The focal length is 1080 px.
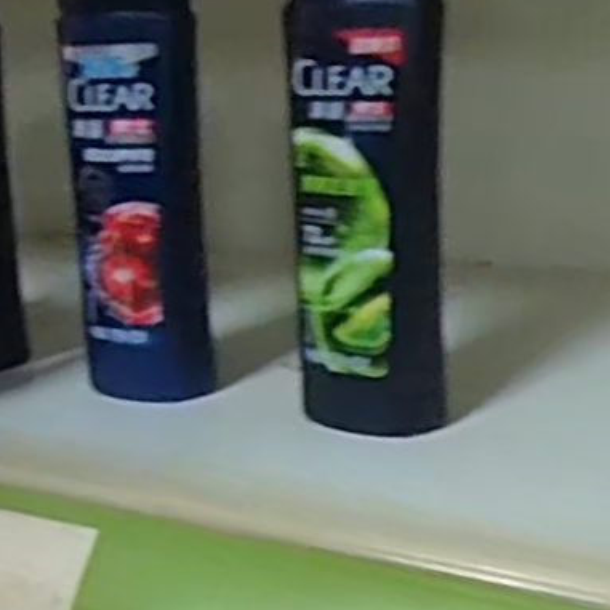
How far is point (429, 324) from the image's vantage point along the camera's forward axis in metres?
0.37

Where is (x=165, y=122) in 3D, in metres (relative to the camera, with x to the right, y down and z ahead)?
(-0.051, -0.066, 0.386)

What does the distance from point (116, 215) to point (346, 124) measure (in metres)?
0.10

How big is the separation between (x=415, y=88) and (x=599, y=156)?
0.928ft

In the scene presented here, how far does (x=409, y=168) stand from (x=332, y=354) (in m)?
0.07

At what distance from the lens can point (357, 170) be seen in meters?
0.35

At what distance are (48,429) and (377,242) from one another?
0.457 feet

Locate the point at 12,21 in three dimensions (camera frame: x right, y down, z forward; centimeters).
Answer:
(-12.5, -12.1, 44.9)

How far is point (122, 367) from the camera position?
1.346 ft

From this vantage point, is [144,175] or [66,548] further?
[144,175]

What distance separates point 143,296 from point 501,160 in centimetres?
27.1

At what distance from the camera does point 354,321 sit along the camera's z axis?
36.2 centimetres

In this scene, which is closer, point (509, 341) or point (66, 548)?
point (66, 548)

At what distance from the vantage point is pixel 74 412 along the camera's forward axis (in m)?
0.41

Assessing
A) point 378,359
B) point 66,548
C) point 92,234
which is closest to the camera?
point 66,548

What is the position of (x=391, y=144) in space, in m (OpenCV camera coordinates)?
(0.028, -0.052, 0.348)

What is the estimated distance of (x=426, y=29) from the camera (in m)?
0.34

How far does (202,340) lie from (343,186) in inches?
3.77

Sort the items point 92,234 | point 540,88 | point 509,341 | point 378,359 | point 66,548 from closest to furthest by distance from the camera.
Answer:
point 66,548 < point 378,359 < point 92,234 < point 509,341 < point 540,88

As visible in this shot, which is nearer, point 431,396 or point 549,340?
point 431,396

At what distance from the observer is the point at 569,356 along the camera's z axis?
44.4 centimetres

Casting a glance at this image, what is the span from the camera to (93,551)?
31.6cm

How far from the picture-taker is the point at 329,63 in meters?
0.35
